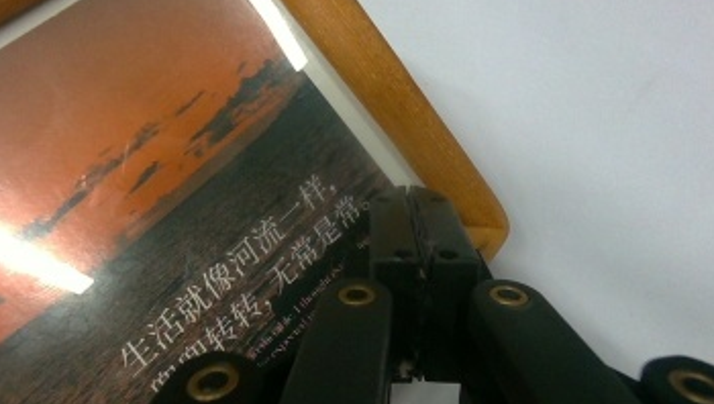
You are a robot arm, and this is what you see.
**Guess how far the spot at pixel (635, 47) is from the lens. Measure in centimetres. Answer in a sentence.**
I'd estimate 16.7 cm.

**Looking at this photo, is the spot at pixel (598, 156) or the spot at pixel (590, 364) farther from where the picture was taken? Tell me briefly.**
The spot at pixel (598, 156).

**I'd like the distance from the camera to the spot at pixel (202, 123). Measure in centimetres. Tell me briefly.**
Around 12.7 cm.

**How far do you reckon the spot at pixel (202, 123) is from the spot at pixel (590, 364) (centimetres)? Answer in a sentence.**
It's about 11.2 cm.

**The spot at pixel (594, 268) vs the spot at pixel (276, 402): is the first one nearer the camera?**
No.

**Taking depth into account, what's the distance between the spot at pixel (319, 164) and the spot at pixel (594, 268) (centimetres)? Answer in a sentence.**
It's about 8.8 cm.

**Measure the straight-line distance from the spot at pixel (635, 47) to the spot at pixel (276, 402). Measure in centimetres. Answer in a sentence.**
The distance is about 18.0 cm.

